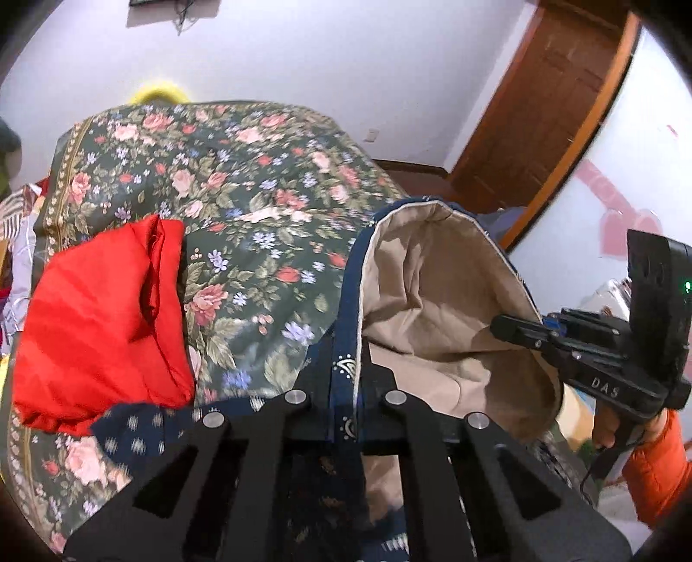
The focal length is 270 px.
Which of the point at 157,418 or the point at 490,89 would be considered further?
the point at 490,89

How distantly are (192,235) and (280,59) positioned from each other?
45.05 inches

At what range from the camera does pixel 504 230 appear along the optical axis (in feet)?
4.43

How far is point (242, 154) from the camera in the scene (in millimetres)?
415

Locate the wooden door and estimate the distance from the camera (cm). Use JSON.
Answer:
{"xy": [541, 113], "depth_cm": 115.5}

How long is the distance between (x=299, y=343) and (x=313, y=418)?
16.8 cm

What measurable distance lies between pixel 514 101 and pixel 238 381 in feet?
7.14

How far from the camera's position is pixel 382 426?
6.7cm

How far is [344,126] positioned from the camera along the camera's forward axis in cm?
138.1

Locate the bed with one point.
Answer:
(242, 208)

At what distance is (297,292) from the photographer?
26.1 centimetres

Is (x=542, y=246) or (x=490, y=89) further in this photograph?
(x=490, y=89)

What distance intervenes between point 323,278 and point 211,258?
132mm

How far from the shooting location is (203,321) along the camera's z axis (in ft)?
0.75

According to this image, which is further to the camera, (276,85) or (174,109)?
(276,85)

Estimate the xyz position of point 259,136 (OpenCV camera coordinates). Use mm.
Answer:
(-172, -282, 456)

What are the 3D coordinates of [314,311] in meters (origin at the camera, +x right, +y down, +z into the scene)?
(-0.031, 0.032, 0.258)

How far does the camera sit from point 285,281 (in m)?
0.26

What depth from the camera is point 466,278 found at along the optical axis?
164 mm

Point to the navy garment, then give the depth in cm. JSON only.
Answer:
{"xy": [346, 303], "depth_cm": 9.9}
